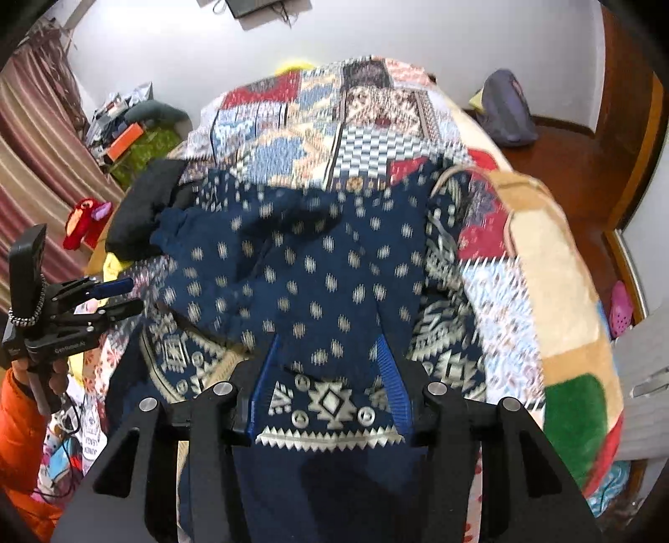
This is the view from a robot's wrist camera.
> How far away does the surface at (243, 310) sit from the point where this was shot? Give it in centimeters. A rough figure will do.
about 20 centimeters
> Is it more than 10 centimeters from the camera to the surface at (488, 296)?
yes
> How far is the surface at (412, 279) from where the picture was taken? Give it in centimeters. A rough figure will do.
about 22 centimeters
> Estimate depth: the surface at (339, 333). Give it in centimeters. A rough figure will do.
about 19 centimeters
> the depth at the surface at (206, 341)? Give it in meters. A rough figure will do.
about 0.20 meters
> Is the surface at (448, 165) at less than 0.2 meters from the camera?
no
